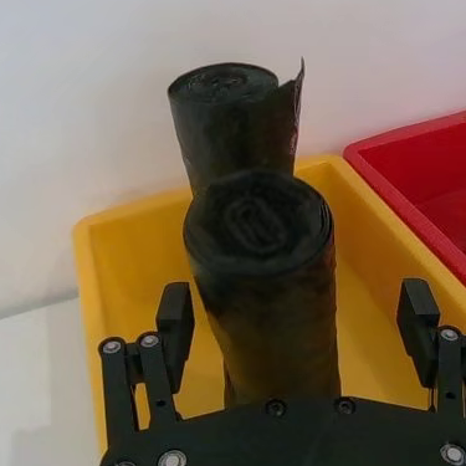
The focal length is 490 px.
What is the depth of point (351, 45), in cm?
33.2
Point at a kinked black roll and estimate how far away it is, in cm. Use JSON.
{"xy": [235, 119], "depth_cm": 20.8}
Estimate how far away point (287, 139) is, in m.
0.228
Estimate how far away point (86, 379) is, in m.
0.296
